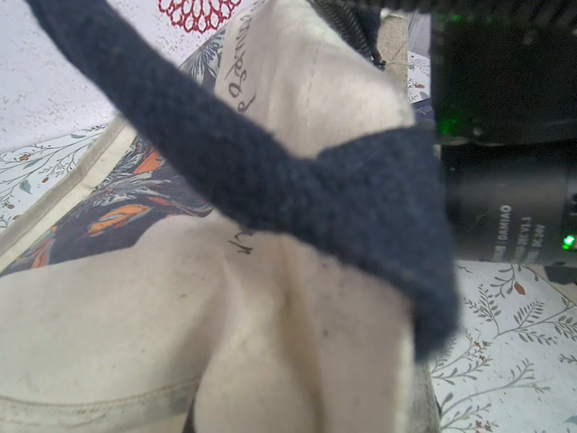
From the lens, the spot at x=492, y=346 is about 26.8 cm away.
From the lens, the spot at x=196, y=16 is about 48.1 cm away.
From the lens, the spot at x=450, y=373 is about 24.9 cm away.
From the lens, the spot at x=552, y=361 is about 26.6 cm away.
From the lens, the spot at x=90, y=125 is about 44.1 cm away.
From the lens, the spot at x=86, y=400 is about 8.1 cm away.
